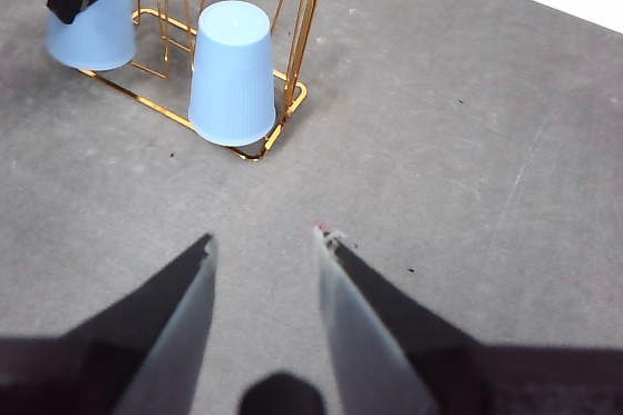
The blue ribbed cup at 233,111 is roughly 2.5 inches across.
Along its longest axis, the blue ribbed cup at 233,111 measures 4.9 inches.
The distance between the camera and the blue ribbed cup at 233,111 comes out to 16.6 inches.
